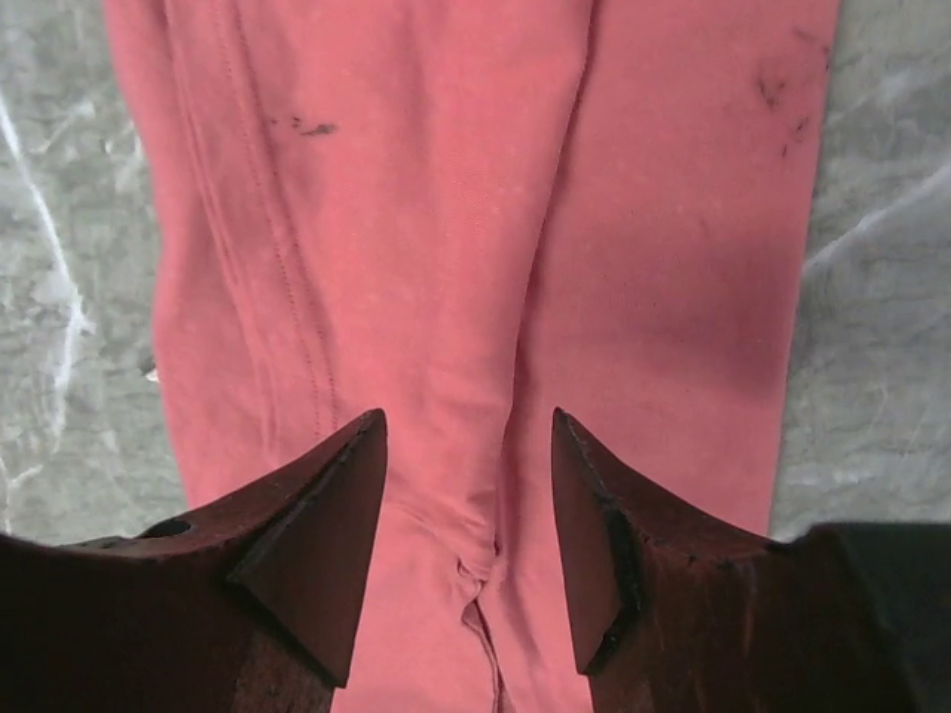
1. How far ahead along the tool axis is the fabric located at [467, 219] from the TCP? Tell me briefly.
Looks like 70 mm.
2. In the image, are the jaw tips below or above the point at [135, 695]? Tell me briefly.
In the image, the jaw tips are above the point at [135, 695].
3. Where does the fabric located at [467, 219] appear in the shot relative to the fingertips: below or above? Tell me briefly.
In the shot, the fabric located at [467, 219] is above the fingertips.
